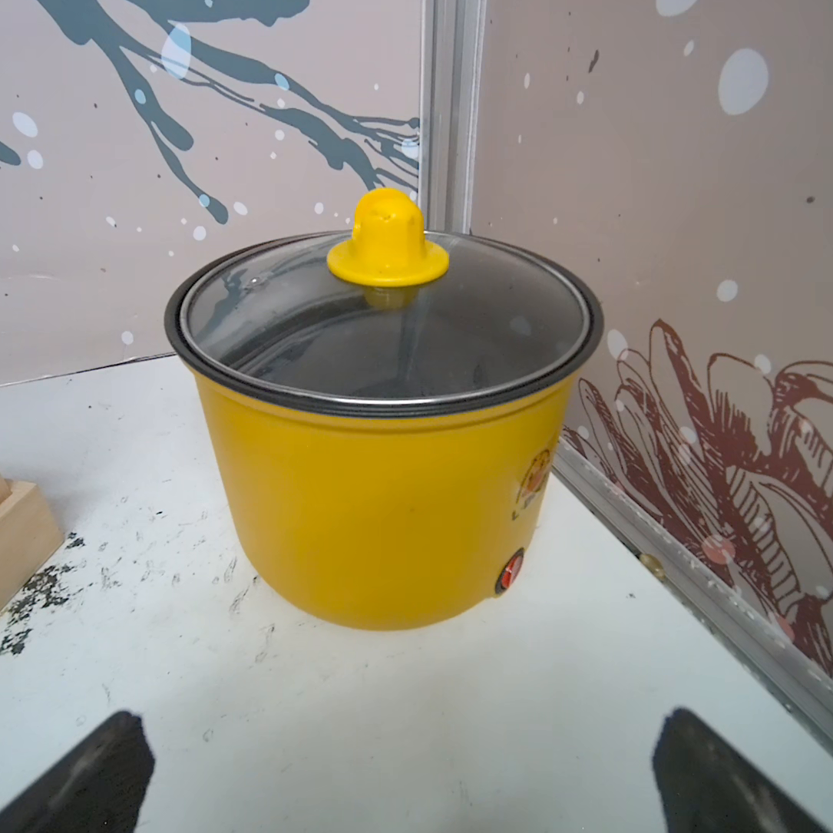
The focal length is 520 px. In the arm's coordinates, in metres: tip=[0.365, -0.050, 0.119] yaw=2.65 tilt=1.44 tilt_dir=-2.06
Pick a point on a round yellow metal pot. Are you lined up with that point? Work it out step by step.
Round yellow metal pot: at (388, 506)
Spot straight below the gripper: below the image
Gap right in the image ~ -0.006 m
Gap up in the image ~ 0.086 m
Image right, in the arm's axes = (cos(yaw), sin(yaw)) = (cos(2.65), sin(2.65)) = (-0.882, 0.472)
Image up, in the arm's axes = (-sin(yaw), cos(yaw)) = (-0.472, -0.882)
Move = gap right * image right + gap up * image up = -0.006 * (-0.882, 0.472) + 0.086 * (-0.472, -0.882) = (-0.035, -0.079) m
New position = tip + move = (0.365, -0.050) + (-0.035, -0.079) = (0.330, -0.129) m
Length of the move = sqrt((-0.035)**2 + (-0.079)**2) = 0.086 m
Lined up (within 0.02 m)? 0.086 >= 0.02, so no
